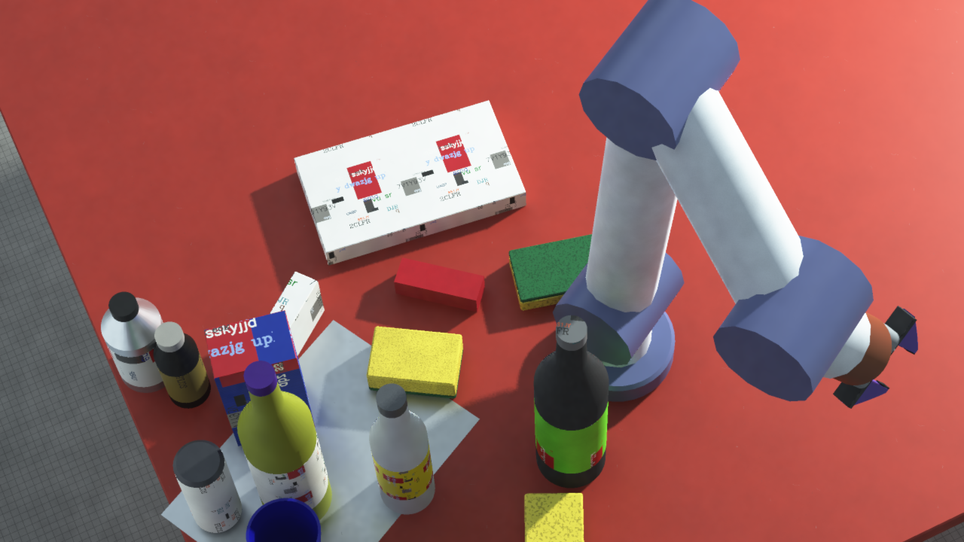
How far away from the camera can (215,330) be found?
2048mm

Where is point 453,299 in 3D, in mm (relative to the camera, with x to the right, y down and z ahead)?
(-33, 33, 2230)

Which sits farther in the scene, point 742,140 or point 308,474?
point 308,474

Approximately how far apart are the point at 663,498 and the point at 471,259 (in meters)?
0.365

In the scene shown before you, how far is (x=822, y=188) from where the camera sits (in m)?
2.302

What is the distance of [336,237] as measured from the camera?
2259mm

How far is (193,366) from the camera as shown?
2.124 meters

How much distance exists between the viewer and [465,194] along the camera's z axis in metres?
2.280

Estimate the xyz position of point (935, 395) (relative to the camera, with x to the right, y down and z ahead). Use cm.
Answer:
(49.9, 13.7, 216.8)

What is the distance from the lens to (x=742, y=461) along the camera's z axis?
2138mm

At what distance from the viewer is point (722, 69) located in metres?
1.694

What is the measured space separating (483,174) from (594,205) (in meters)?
0.136

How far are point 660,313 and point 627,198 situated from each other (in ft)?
0.917

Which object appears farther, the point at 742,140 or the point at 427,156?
the point at 427,156

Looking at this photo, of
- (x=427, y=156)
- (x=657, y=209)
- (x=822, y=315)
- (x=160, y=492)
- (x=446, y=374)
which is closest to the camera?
(x=822, y=315)

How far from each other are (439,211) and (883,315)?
1.702 ft

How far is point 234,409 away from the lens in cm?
208.9
